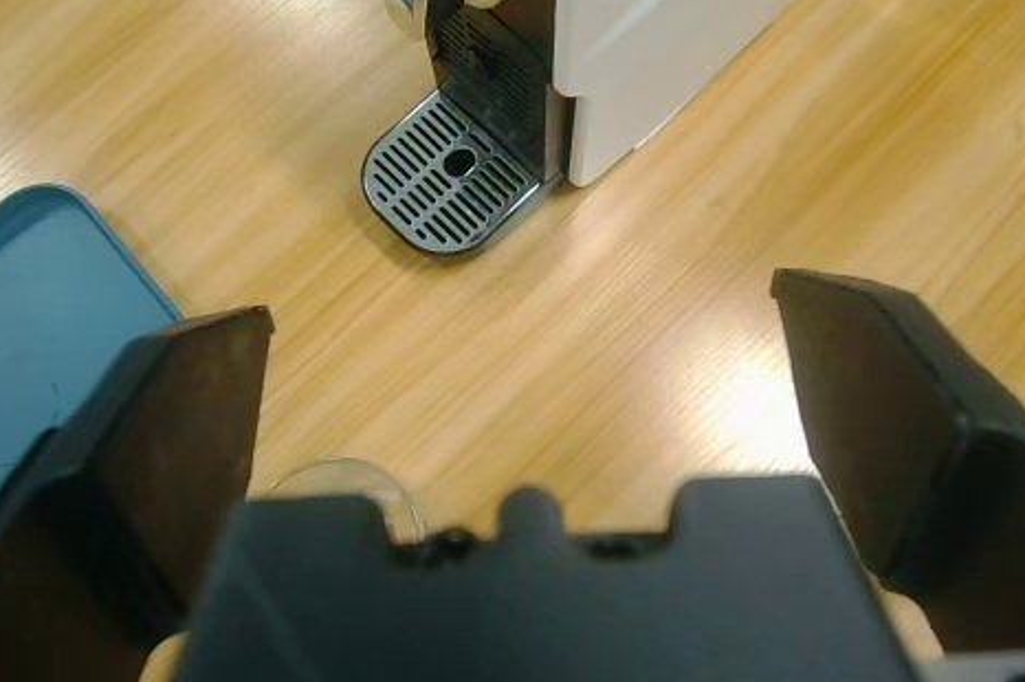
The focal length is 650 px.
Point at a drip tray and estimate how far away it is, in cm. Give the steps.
Location: (443, 181)
Endpoints: (392, 129), (495, 232)
Apparent size = sqrt((495 - 392)^2 + (232 - 129)^2) = 146 px
True size: about 8.2 cm
Depth = focal length * true size / apparent size = 650 * 8.2 / 146 = 36.5 cm
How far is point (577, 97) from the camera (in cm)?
29.0
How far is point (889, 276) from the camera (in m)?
0.364
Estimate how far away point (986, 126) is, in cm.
38.4
